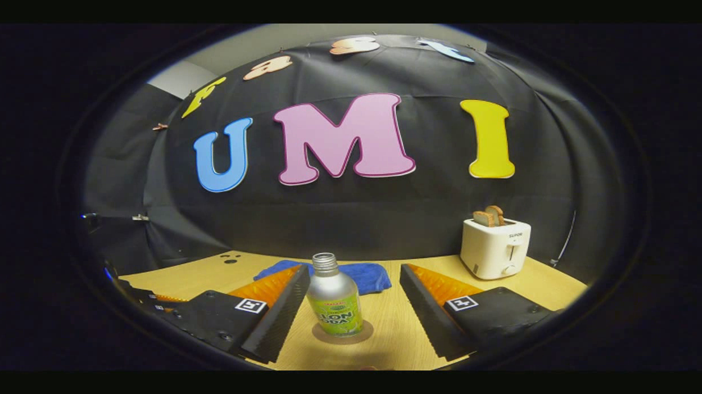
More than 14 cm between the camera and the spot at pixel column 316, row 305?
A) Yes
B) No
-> A)
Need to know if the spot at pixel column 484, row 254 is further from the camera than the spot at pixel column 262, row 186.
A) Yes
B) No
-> B)
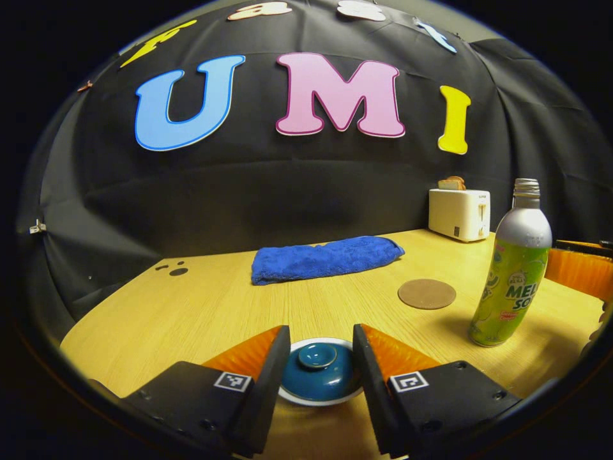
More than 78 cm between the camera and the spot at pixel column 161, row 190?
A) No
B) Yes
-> A)
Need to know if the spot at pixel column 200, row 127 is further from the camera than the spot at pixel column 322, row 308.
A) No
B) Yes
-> B)
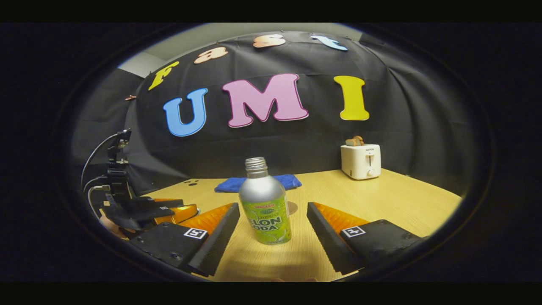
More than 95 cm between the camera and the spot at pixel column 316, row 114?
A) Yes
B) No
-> B)
